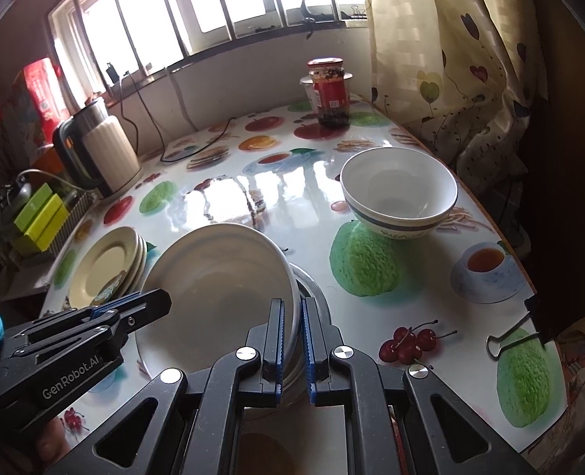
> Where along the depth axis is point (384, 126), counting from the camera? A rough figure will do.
Around 40 centimetres
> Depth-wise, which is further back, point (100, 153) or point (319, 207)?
Point (100, 153)
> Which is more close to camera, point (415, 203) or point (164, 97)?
Point (415, 203)
